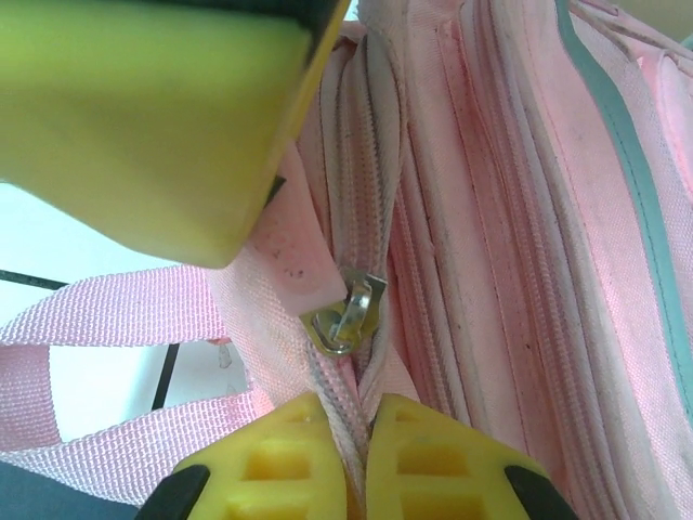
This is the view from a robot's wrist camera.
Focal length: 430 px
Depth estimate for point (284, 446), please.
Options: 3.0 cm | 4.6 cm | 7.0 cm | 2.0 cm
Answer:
7.0 cm
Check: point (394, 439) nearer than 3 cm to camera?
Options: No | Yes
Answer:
No
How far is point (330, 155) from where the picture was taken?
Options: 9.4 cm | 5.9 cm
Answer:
9.4 cm
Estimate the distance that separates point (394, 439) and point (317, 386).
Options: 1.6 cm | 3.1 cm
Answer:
1.6 cm
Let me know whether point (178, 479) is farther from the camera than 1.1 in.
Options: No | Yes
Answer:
Yes
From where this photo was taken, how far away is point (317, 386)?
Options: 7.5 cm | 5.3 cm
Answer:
7.5 cm
